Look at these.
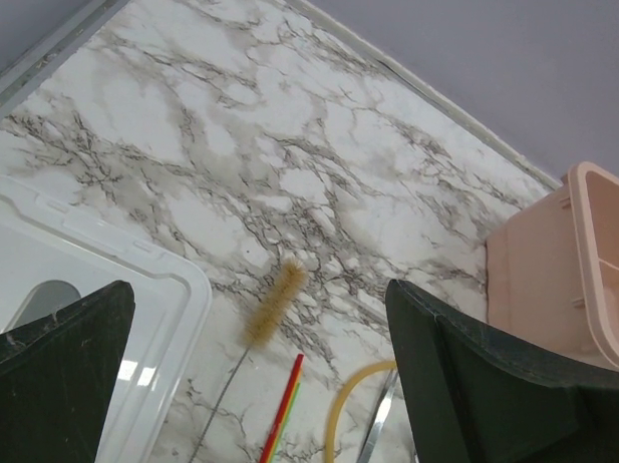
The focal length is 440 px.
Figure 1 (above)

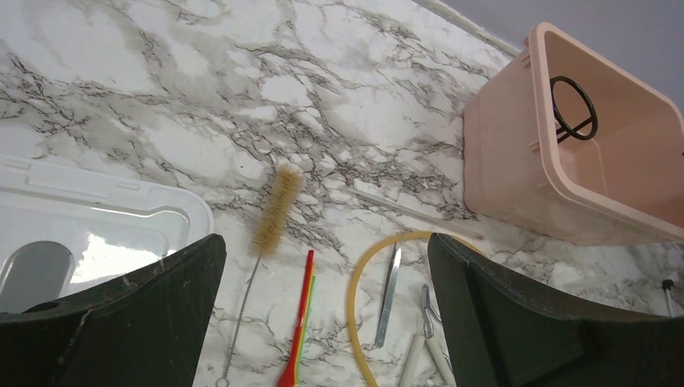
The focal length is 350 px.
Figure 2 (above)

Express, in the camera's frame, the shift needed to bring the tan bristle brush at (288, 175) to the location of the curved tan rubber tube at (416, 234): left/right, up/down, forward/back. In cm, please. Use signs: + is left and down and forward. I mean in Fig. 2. [-13.9, +6.4, +5.7]
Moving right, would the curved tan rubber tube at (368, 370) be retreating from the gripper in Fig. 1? yes
